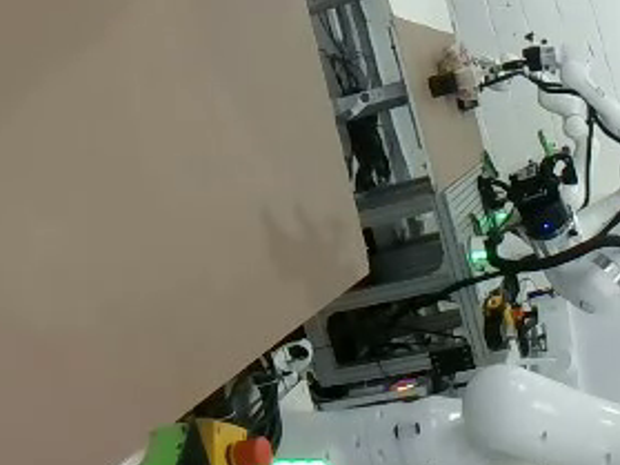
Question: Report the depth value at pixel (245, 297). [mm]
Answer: I'd estimate 858 millimeters.

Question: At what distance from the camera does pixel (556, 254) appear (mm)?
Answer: Around 1153 millimeters.

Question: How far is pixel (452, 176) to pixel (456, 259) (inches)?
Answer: Approximately 11.0 inches.

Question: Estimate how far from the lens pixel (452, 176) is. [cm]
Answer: I'd estimate 263.6 centimeters.

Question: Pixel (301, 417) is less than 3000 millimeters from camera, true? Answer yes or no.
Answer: Yes

